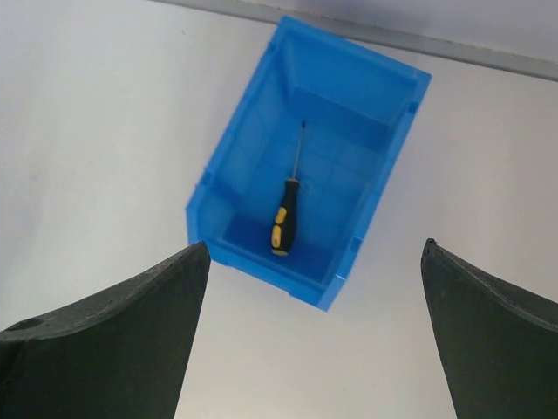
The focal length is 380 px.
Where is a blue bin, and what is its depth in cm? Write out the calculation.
Location: (241, 148)
Opposite edges: (252, 276), (353, 43)
Apparent size = √((353 − 252)² + (276 − 43)²) = 254 px
Real size ≈ 24.3 cm
Distance from the camera = focal length × real size ÷ apparent size = 380 × 24.3 ÷ 254 = 36.4 cm
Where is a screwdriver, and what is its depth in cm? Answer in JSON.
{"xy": [286, 214], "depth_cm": 41.3}
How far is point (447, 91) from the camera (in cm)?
45.9
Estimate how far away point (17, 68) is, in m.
0.461
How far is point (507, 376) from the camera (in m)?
0.083
